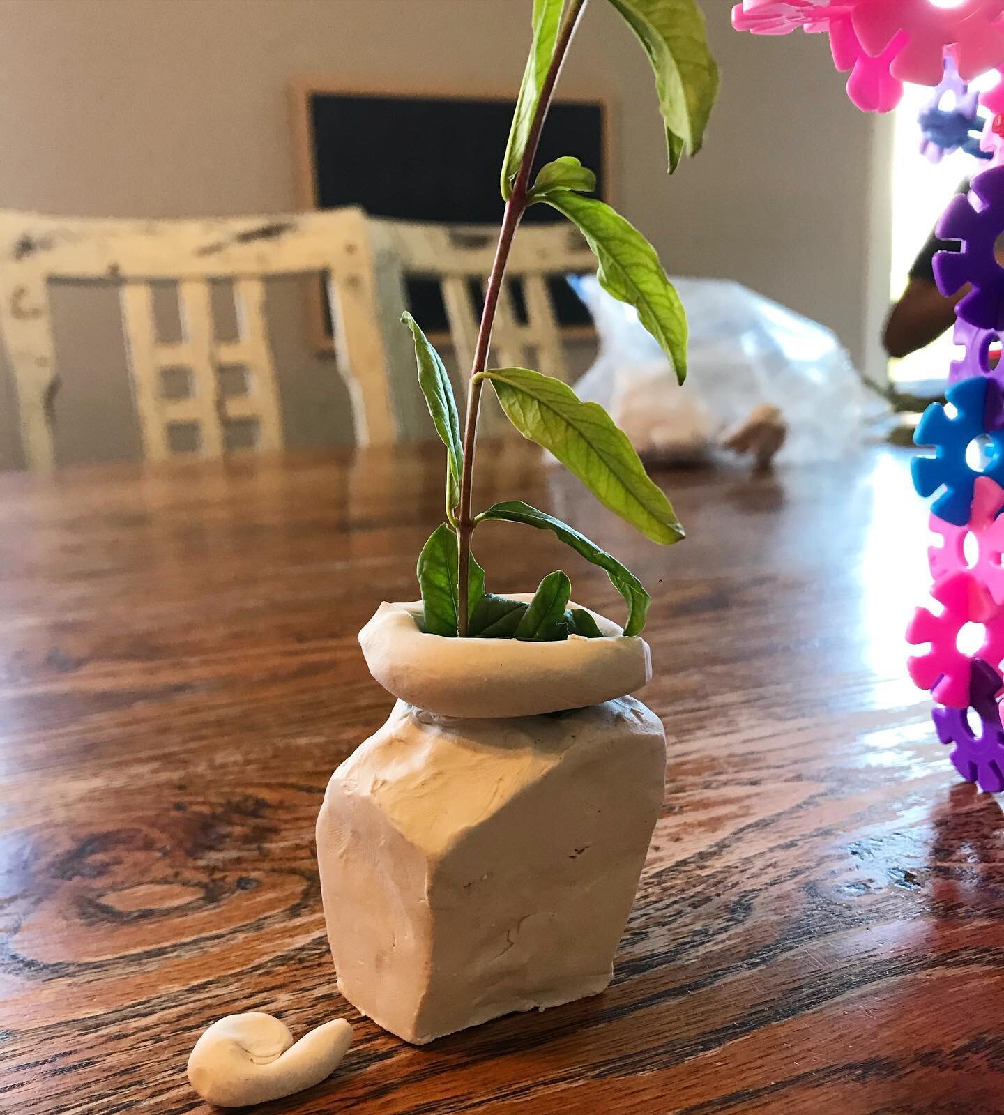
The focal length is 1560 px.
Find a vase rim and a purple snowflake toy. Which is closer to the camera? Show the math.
Vase rim: pixel (499, 667), depth ≈ 34.7 cm
Purple snowflake toy: pixel (952, 118), depth ≈ 46.0 cm
Comparison: 34.7 < 46.0
Answer: vase rim
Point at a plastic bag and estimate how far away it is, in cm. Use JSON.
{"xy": [726, 378], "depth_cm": 136.2}
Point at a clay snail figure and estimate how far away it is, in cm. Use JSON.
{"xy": [262, 1058], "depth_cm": 34.4}
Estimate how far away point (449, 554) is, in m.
0.372
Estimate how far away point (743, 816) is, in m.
0.456
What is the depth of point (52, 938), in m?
0.405
